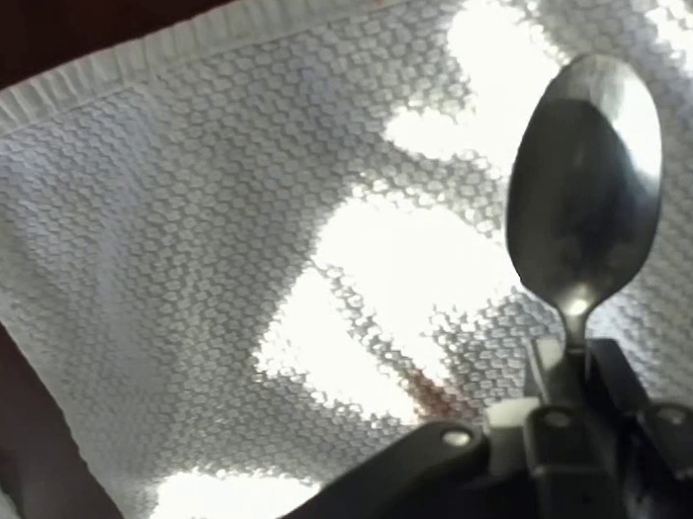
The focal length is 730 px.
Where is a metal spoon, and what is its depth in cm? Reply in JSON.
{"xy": [582, 204], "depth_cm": 15.6}
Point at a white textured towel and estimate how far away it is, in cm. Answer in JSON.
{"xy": [214, 202], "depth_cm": 22.7}
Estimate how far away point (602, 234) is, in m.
0.158
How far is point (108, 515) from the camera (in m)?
0.307
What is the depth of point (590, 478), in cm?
10.2
